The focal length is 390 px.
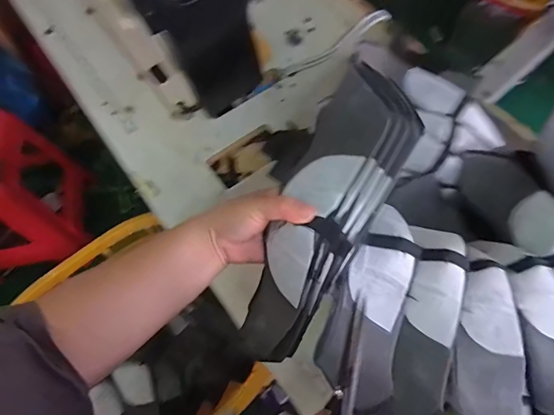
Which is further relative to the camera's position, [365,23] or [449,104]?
[365,23]

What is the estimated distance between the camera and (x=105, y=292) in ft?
1.142

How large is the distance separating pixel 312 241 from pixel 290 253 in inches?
1.10

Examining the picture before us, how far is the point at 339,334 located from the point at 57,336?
0.780 feet

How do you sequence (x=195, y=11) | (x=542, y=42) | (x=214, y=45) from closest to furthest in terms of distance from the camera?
1. (x=195, y=11)
2. (x=214, y=45)
3. (x=542, y=42)

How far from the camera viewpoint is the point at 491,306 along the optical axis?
372mm

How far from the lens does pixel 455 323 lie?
36.1 cm

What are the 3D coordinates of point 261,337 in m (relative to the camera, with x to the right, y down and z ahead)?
(-0.016, 0.131, 0.395)

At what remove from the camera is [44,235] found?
1348 millimetres

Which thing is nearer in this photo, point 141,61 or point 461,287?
point 461,287

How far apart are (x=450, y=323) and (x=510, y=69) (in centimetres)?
134.7

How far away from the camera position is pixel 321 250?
0.346m

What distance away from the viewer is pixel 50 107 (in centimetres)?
157.9

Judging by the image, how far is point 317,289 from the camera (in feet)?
1.176

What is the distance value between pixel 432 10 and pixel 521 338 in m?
2.116

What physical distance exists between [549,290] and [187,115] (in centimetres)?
61.6

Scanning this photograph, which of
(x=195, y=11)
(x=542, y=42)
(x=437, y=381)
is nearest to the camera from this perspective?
(x=437, y=381)

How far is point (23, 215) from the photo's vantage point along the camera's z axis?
4.099 feet

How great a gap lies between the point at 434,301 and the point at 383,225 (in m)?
0.083

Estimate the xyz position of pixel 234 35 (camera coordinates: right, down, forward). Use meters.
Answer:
(-0.064, -0.261, 0.595)

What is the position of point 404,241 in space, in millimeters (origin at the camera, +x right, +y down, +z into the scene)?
(121, 32, 372)

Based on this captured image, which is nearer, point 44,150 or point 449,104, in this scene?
point 449,104

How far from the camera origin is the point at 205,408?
0.935 m
